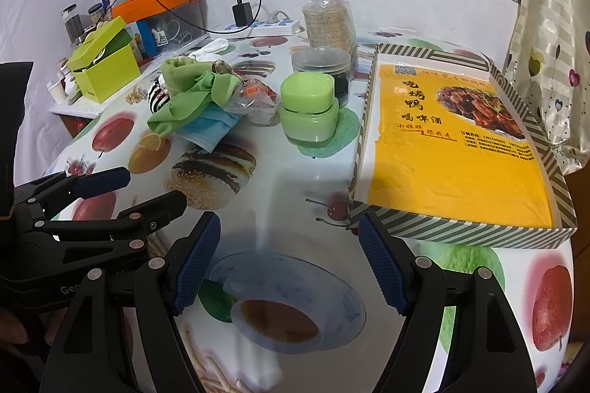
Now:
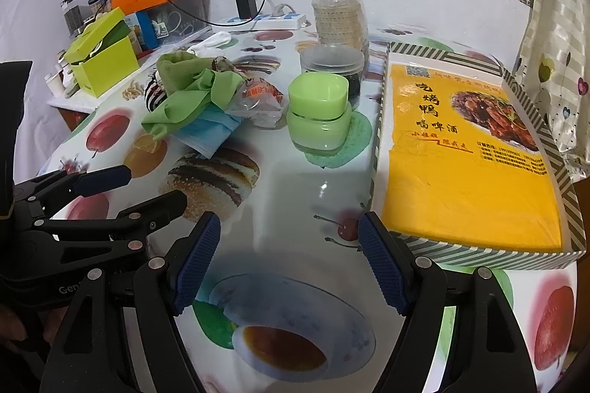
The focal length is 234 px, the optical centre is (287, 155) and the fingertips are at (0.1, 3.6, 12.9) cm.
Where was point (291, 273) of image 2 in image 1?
[284, 250]
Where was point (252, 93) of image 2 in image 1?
[248, 93]
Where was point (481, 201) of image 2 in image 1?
[466, 184]
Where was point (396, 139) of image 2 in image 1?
[382, 130]
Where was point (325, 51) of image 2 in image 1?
[315, 53]
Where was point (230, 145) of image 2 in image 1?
[229, 141]
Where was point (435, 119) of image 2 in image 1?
[420, 112]
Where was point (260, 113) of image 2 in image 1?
[256, 110]
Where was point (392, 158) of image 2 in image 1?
[378, 148]
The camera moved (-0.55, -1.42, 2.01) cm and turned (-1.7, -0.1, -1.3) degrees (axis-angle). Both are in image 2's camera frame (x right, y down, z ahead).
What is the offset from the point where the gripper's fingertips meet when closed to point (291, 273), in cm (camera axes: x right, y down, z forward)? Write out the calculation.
Match in image 1: (284, 250)
Lens distortion: too large to triangulate
Estimated depth ≈ 14.0 cm
Right of the camera ≈ 0.3 cm
Down from the camera ≈ 7.8 cm
Offset = (right, down, depth) - fingertips = (0.3, 7.8, 14.0) - (0.1, 3.6, 12.9) = (0.2, 4.2, 1.1) cm
Would the fingertips close on that exact spot? no
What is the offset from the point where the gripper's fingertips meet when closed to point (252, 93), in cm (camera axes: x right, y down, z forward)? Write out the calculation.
Match in image 1: (248, 93)
Lens distortion: small
Without the rotation = (248, 93) rotated by (1.7, 0.1, 1.3) degrees = (250, 85)
Parallax in y = 85 - 93 = -8 px, too small to triangulate
Estimated depth ≈ 20.9 cm
Right of the camera ≈ -3.2 cm
Down from the camera ≈ -5.7 cm
Offset = (right, down, depth) - fingertips = (-3.2, -5.7, 20.9) - (0.1, 3.6, 12.9) = (-3.3, -9.3, 8.0) cm
Would the fingertips close on that exact spot? no
